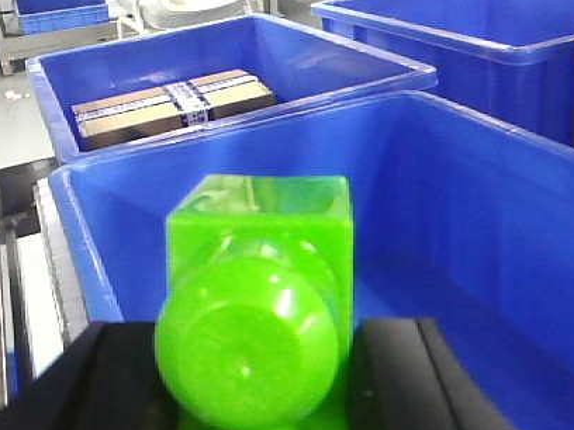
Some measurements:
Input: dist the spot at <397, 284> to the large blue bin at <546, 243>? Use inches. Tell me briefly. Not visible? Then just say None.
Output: Approximately 5.9 inches.
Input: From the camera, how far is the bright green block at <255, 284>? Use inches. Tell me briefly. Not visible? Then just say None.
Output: It's 3.7 inches away.
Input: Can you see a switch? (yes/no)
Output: No.
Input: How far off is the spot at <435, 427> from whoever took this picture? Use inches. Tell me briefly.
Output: Roughly 3.4 inches.
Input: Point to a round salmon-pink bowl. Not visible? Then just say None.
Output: None
